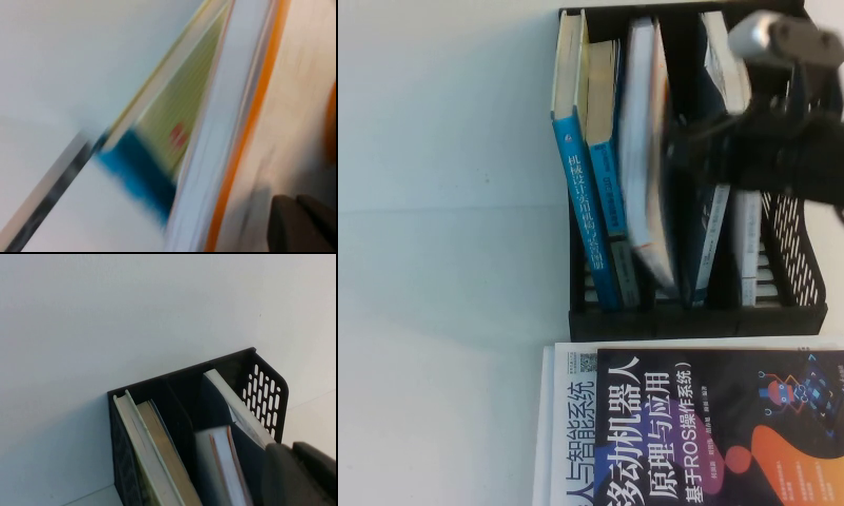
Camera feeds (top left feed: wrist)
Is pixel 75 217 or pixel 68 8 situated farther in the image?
pixel 75 217

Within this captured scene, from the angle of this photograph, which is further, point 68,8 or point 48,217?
point 48,217

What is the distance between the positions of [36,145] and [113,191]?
31.4 cm

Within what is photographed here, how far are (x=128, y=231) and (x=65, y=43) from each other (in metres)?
0.307

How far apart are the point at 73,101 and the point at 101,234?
29.1cm

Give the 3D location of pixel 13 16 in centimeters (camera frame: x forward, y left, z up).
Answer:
(52.3, 25.0, 18.9)

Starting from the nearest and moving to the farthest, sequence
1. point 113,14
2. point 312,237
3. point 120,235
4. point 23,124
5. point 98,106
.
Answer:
point 312,237
point 113,14
point 120,235
point 98,106
point 23,124

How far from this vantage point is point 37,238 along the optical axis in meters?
0.550

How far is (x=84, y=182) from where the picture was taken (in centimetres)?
60.4

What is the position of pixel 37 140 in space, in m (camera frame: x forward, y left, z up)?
(0.785, 0.318, -0.017)

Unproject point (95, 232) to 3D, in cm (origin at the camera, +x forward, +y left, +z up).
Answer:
(51.1, 11.3, -15.8)

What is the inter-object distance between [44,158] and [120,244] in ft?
1.092

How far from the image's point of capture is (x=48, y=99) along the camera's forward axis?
0.725 meters

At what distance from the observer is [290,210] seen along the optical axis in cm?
10.1

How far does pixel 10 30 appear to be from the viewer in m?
0.562

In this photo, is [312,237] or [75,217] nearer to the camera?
[312,237]

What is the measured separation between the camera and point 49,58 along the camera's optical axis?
572 millimetres

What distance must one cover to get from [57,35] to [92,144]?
0.311 metres

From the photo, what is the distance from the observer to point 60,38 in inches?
19.62

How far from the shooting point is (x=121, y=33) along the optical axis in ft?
1.344

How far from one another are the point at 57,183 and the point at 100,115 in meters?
0.181

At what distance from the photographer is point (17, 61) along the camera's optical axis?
2.128ft

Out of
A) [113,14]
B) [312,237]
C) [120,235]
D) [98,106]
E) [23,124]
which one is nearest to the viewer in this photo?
[312,237]
